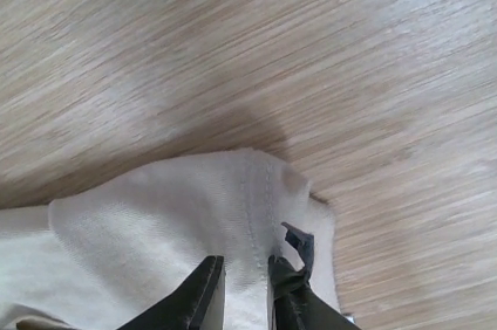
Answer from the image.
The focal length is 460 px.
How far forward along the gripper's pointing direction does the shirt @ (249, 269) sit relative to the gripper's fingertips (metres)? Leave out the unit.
0.009
